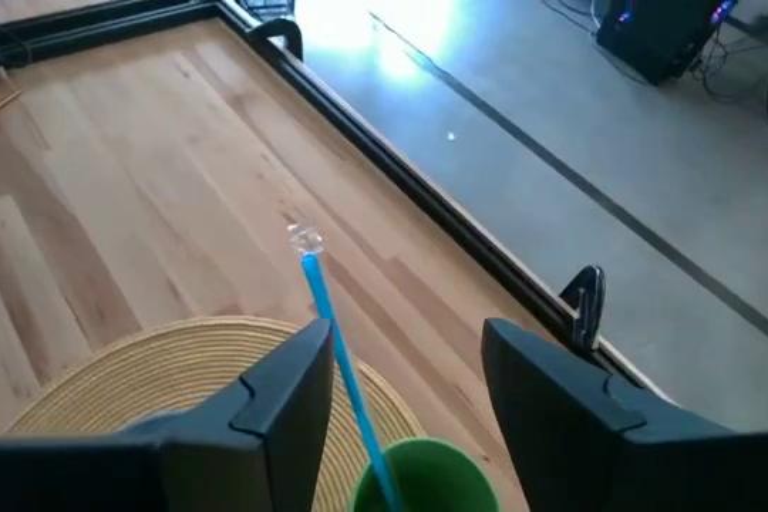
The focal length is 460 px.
[request] The gripper needs to line up with the green cup at [443, 484]; what side-to-side move does that take?
1: 0.035 m to the left 2: 0.035 m to the right
[reply] 2: 0.035 m to the right
[request] Up or down from the gripper's aim in the wrist cam: how far to the green cup at [443, 484]?
1: 0.185 m up 2: 0.185 m down
[reply] 2: 0.185 m down
[request] gripper pushed 0.065 m where it points... still short of the blue straw at [316, 270]?
1: Yes 2: No
[reply] 1: Yes
[request] How far ahead, along the approach direction, is the green cup at [443, 484] from the gripper fingers?
1: 0.063 m 2: 0.129 m
[reply] 2: 0.129 m
[request] Does the end effector need a leftward or rightward shift to align with the blue straw at [316, 270]?
1: right 2: left
[reply] 2: left
